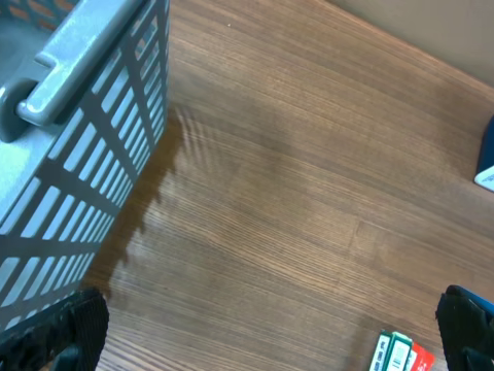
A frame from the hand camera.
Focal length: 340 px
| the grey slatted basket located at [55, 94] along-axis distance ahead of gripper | 3.6 cm |
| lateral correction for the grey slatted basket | left |
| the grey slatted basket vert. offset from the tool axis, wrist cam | up: 5.2 cm |
